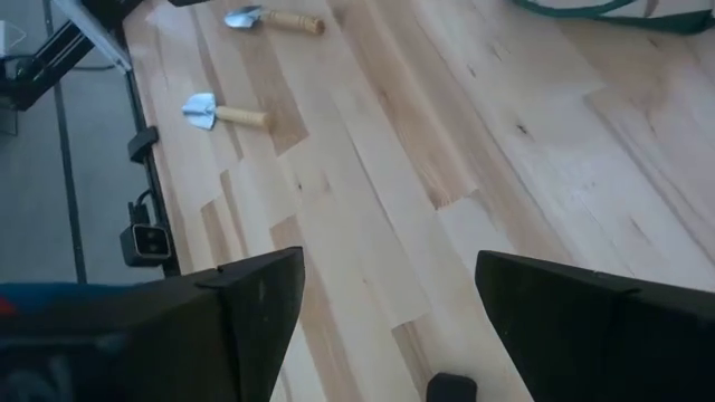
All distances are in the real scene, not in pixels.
From the spot at (226,326) to the spot at (680,76) it is 37.3 cm.
From the spot at (379,278) to the spot at (573,101) it is 23.4 cm.
From the spot at (435,238) to the spot at (531,277) it is 25.4 cm.
The estimated depth of the spot at (680,76) from the camera is 28.3 cm.
The depth at the spot at (226,326) is 6.3 cm.
In the depth comparison of the spot at (573,101) and the spot at (334,144), the closer one is the spot at (573,101).
